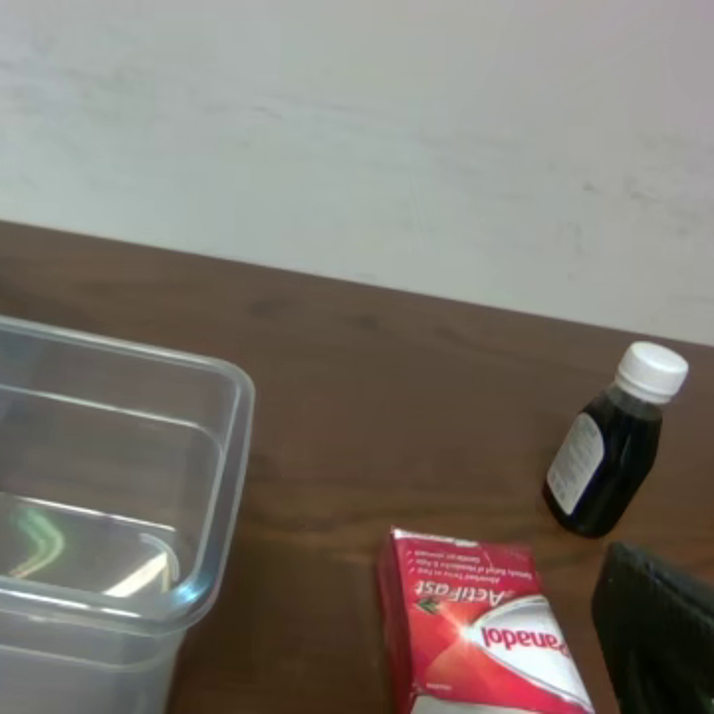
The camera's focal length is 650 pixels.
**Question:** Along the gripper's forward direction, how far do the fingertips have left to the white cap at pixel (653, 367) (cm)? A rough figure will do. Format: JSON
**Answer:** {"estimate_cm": 22}

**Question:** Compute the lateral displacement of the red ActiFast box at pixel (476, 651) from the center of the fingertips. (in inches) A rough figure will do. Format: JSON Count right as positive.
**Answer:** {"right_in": 3}

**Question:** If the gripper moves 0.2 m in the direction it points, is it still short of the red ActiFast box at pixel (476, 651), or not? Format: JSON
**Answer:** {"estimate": false}

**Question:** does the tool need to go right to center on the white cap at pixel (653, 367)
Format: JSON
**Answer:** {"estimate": true}

